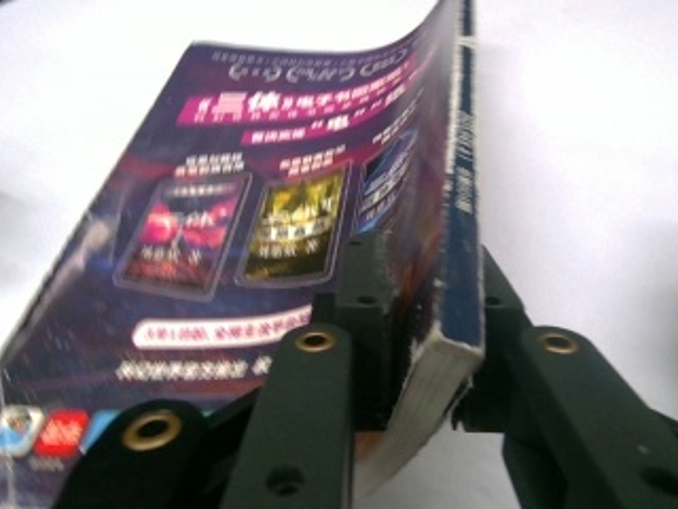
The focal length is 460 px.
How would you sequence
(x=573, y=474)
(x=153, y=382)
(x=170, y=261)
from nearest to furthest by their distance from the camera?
(x=573, y=474)
(x=153, y=382)
(x=170, y=261)

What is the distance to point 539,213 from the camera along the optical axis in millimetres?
187

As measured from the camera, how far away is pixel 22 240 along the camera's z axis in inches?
8.45

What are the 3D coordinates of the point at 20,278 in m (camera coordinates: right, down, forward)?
(-0.131, 0.010, 0.198)

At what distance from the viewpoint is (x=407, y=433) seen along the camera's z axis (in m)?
0.078

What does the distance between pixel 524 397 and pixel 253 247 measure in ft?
0.439

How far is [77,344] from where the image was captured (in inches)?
6.39

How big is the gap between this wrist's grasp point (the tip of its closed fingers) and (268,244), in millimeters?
85

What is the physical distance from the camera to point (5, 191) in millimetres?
241

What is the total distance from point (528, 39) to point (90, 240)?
274mm

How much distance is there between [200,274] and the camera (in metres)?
0.178

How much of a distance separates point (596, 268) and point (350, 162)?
11.1cm

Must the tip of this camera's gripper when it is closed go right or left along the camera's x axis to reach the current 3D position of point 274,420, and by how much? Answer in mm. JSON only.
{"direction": "left", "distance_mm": 25}

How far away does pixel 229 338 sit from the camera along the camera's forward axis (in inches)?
6.05

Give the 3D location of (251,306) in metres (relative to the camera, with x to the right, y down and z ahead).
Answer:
(-0.031, 0.018, 0.165)

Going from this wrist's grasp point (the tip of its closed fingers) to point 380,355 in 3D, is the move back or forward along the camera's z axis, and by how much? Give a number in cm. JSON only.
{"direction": "back", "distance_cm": 3.4}

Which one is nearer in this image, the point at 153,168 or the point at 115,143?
the point at 153,168

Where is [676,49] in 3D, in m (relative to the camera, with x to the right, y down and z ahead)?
(0.201, -0.122, 0.258)

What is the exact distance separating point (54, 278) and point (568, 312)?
19.4 centimetres

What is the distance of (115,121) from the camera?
275mm

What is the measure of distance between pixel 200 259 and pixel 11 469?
0.085 m

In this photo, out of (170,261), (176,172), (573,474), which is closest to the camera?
(573,474)

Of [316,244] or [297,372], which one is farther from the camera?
[316,244]

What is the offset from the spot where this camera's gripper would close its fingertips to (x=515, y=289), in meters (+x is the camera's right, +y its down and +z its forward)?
(0.048, 0.006, 0.052)

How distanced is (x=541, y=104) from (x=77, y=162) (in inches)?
9.72

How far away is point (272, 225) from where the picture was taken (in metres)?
0.190

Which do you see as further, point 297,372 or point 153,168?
point 153,168
